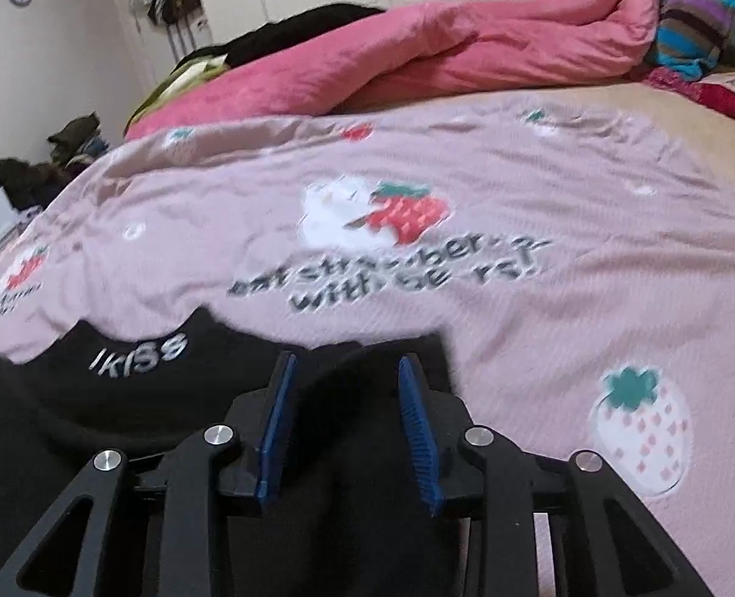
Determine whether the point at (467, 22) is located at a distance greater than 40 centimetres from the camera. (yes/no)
yes
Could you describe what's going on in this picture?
A black gripper with blue pads on its two jaws is held over a black piece of fabric with white lettering, lying on a bed. The bed is covered with a pale pink sheet printed with strawberries and words, and a brighter pink blanket is bunched up behind it. More cloth items are piled in the background near a pale wall.
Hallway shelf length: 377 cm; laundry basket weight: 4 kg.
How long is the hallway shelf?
The hallway shelf is 377 cm long.
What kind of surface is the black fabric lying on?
A bed with a printed pink cover
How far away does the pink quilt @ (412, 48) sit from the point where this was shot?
about 64.2 centimetres
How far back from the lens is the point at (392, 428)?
about 16.7 centimetres
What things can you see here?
Gripper jaws, black fabric, strawberry-print cover, pink blanket, striped cloth, dark piled items
